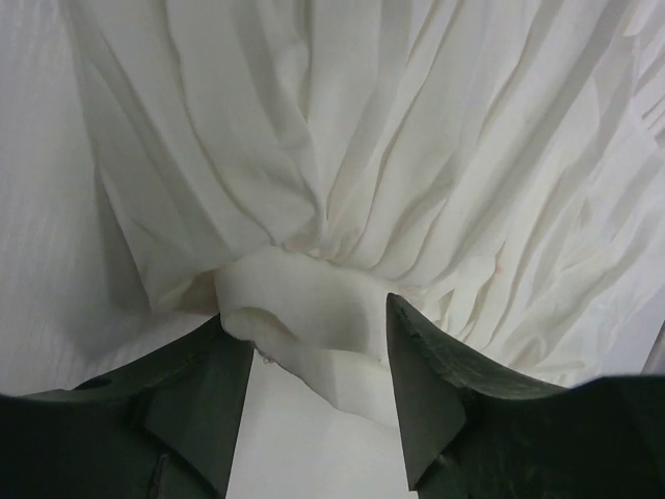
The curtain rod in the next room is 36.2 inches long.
Estimate the camera's range to the white skirt at (312,312). (Unit: centimeters) Format: JSON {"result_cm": 14.4}
How far are the white skirt at (312,312) and the surface at (371,423) from each other? (Unit: centimeters) Format: JSON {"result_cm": 12.1}
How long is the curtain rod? 36.2 inches
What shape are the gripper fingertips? They are angular and taper toward the tips.
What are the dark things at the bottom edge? Gripper fingers
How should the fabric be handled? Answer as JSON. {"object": "white fabric", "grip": "pinch the gathered band gently", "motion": "lift slowly", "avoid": "snagging or tearing the cloth"}
